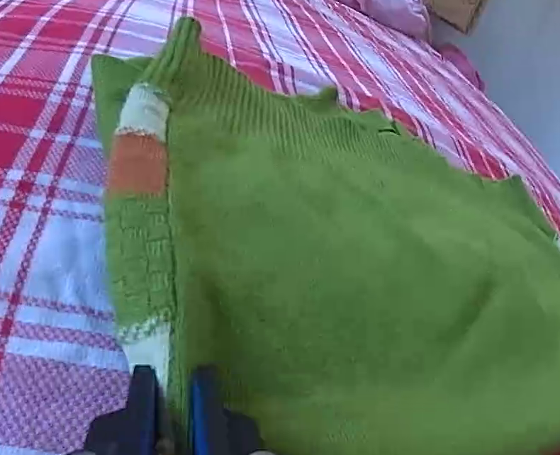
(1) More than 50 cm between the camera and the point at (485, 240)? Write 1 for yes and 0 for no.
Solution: 0
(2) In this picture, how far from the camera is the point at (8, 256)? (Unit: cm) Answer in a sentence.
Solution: The camera is 13.4 cm from the point at (8, 256).
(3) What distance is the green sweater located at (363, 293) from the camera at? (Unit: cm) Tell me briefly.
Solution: 17.4 cm from the camera.
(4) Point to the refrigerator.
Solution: I don't see any refrigerator in this image.
